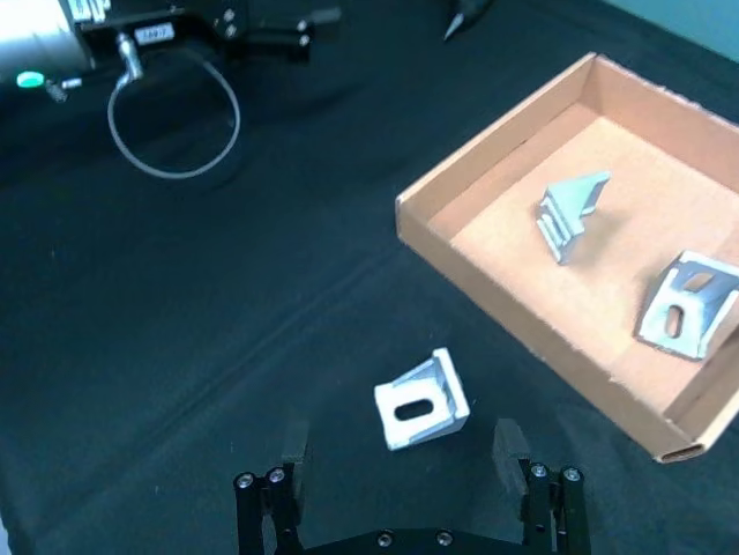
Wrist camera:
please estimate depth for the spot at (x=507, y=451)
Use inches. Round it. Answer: 6in.
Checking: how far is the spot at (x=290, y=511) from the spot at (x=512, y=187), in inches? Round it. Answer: 11in.
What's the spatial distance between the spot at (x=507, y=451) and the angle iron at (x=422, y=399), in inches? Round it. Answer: 4in.
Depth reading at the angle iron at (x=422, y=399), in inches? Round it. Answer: 10in.
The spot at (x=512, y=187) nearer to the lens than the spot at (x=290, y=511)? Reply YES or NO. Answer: NO.
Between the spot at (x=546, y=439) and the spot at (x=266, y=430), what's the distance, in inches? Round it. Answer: 6in.
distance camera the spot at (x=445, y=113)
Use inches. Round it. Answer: 15in.
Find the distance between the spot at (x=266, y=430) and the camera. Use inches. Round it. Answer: 10in.
